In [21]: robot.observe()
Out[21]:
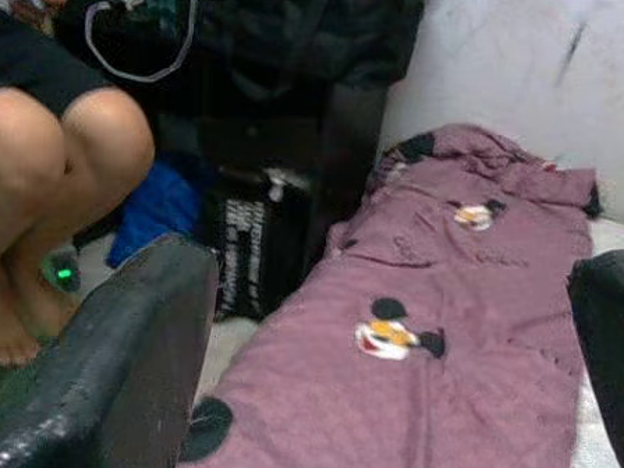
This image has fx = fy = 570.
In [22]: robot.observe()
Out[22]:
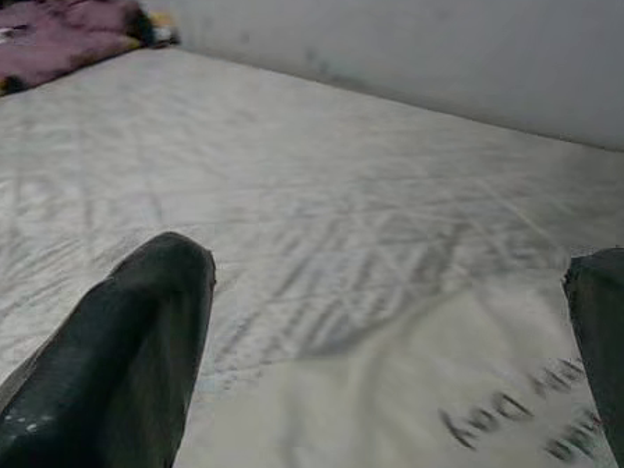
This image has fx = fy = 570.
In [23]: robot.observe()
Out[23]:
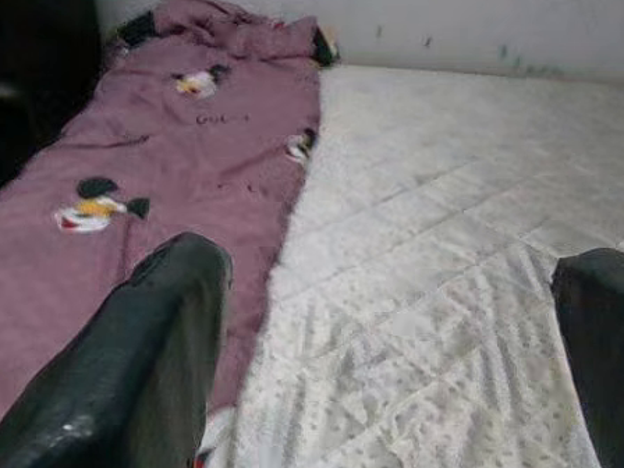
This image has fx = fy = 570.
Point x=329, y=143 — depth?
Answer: 98.7 cm.
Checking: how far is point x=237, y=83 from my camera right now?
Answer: 109.3 cm.
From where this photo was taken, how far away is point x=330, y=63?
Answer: 130.6 cm.
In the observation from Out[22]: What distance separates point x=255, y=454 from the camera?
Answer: 33.6 cm.
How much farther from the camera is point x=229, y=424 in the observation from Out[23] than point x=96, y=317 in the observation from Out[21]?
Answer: 41.1 cm.
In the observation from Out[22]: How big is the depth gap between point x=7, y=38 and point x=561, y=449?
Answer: 104.7 cm.
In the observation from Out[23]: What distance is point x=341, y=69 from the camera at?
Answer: 130.8 cm.
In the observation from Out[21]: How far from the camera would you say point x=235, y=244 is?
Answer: 127.3 cm.
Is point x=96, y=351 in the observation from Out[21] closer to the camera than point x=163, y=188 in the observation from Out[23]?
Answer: Yes.
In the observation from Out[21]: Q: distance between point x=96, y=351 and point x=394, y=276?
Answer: 82.6 cm.
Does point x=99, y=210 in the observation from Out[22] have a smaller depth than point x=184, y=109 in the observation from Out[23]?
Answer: Yes.
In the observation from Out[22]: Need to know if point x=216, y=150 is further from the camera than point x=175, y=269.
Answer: Yes.
